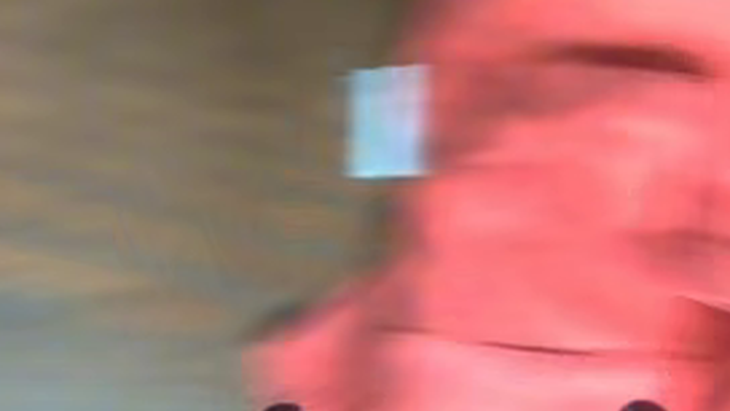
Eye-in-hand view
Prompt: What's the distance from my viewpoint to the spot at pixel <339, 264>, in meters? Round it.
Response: About 0.25 m

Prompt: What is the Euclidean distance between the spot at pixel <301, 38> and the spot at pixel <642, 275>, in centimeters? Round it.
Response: About 12 cm

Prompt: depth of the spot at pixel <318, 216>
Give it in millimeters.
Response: About 251 mm

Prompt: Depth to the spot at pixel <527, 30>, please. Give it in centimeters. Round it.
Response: About 26 cm

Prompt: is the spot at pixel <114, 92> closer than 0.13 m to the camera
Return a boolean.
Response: False

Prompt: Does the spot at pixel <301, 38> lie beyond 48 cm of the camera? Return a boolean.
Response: False

